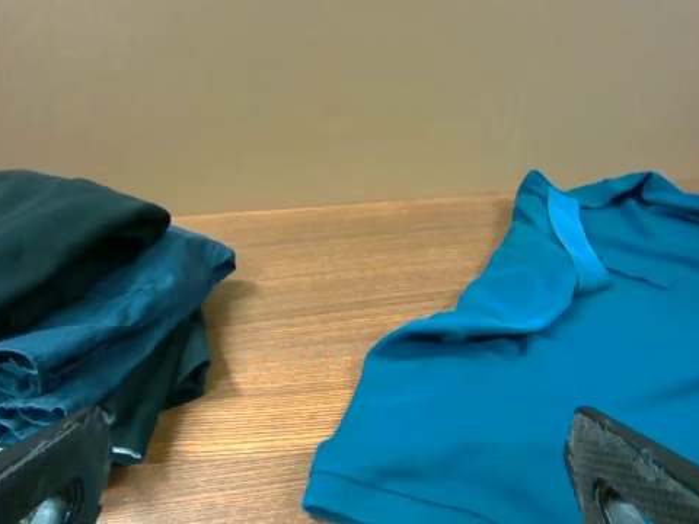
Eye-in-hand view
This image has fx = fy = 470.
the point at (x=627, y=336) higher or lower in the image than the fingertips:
higher
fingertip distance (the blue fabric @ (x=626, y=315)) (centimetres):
38.2
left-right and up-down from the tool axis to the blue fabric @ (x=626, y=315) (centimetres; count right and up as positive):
23.9, -14.0
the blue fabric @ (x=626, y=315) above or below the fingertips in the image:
above
